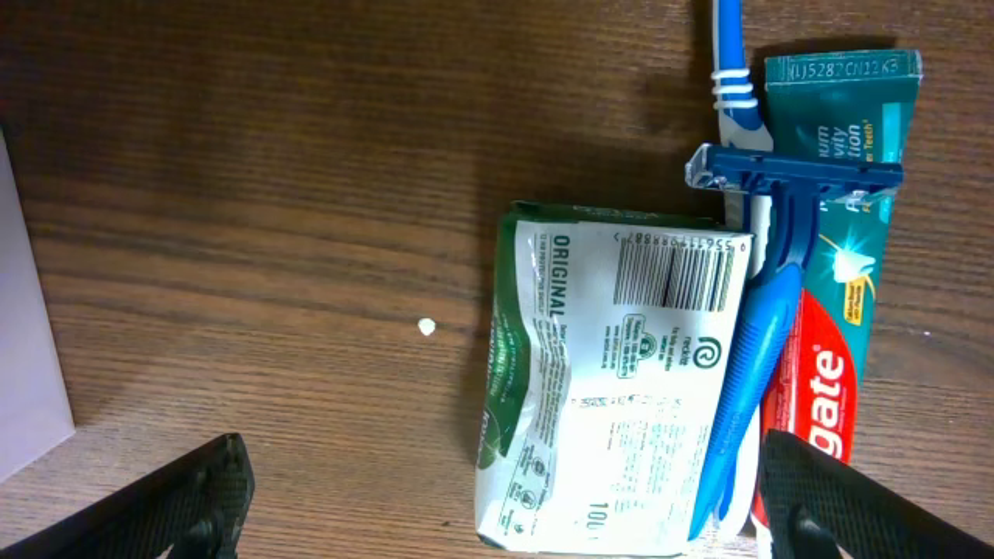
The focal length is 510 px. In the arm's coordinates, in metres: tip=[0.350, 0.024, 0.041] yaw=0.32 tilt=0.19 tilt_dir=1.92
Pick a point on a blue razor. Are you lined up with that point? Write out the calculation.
Blue razor: at (802, 180)
Where the gripper would land: (493, 381)
Offset right in the picture ~ 0.067 m
Offset up in the picture ~ 0.052 m
Picture right, in the arm's axes = (cos(yaw), sin(yaw)) = (cos(0.32), sin(0.32)) = (0.949, 0.315)
Picture up, in the arm's axes = (-sin(yaw), cos(yaw)) = (-0.315, 0.949)
Move = offset right * picture right + offset up * picture up = 0.067 * (0.949, 0.315) + 0.052 * (-0.315, 0.949) = (0.047, 0.070) m
Target = tip + move = (0.350, 0.024) + (0.047, 0.070) = (0.397, 0.094) m
Distance to move = sqrt(0.047**2 + 0.070**2) = 0.084 m
Lined up (within 0.02 m)? 0.084 >= 0.02, so no
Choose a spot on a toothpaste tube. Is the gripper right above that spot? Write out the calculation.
Toothpaste tube: at (841, 93)
Where the gripper would land: (493, 381)
Offset right in the picture ~ 0.082 m
Offset up in the picture ~ 0.072 m
Picture right, in the arm's axes = (cos(yaw), sin(yaw)) = (cos(0.32), sin(0.32)) = (0.949, 0.315)
Picture up, in the arm's axes = (-sin(yaw), cos(yaw)) = (-0.315, 0.949)
Move = offset right * picture right + offset up * picture up = 0.082 * (0.949, 0.315) + 0.072 * (-0.315, 0.949) = (0.055, 0.094) m
Target = tip + move = (0.350, 0.024) + (0.055, 0.094) = (0.405, 0.118) m
Distance to move = sqrt(0.055**2 + 0.094**2) = 0.109 m
Lined up (within 0.02 m)? 0.109 >= 0.02, so no
